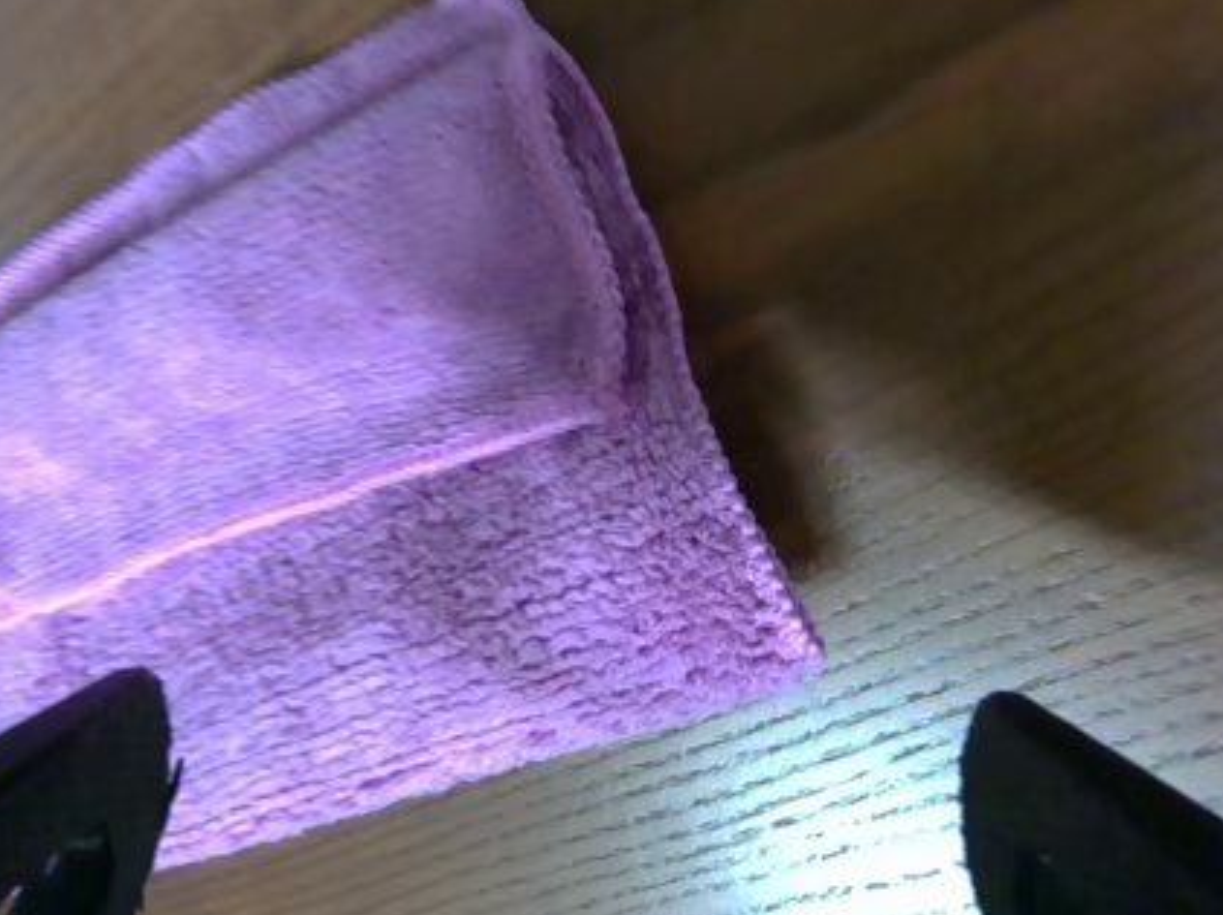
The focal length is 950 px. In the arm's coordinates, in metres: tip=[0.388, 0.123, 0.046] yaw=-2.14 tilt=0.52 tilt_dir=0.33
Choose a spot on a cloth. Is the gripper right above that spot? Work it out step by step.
Cloth: at (286, 454)
Spot straight below the gripper: (701, 614)
Offset right in the picture ≈ -0.074 m
Offset up in the picture ≈ 0.019 m
Picture right, in the arm's axes = (cos(yaw), sin(yaw)) = (cos(-2.14), sin(-2.14)) = (-0.539, -0.842)
Picture up, in the arm's axes = (-sin(yaw), cos(yaw)) = (0.842, -0.539)
Move = offset right × picture right + offset up × picture up = -0.074 × (-0.539, -0.842) + 0.019 × (0.842, -0.539) = (0.056, 0.052) m
New position = tip + move = (0.388, 0.123) + (0.056, 0.052) = (0.444, 0.175) m
Length of the move = √(0.056² + 0.052²) = 0.076 m
Lined up (within 0.02 m)? 0.076 ≥ 0.02, so no
